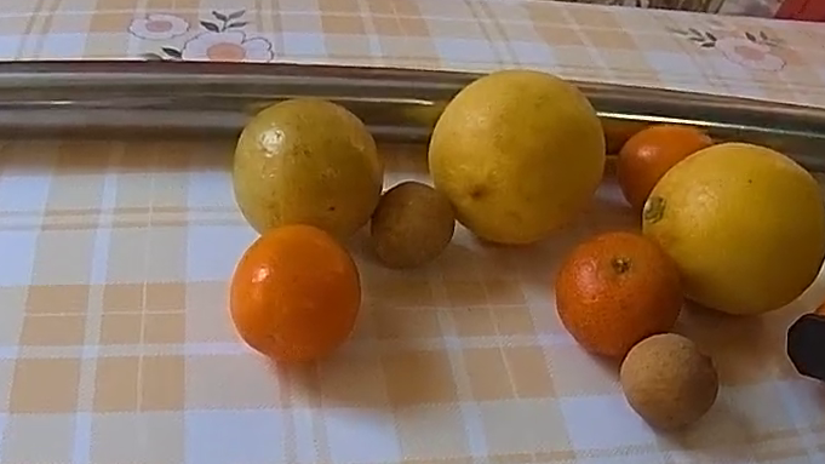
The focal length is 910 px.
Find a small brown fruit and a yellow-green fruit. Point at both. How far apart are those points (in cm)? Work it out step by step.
Small brown fruit: at (671, 387), depth ≈ 24.2 cm
Yellow-green fruit: at (738, 217), depth ≈ 25.9 cm
Offset in the image plane ≈ 5.5 cm
Depth offset = 25.9 - 24.2 = 1.7 cm
Distance = √(offset in the image plane² + depth offset²) = √(5.5² + 1.7²) = 5.8 cm
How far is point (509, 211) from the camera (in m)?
0.275
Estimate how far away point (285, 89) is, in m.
0.309
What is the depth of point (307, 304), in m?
0.239
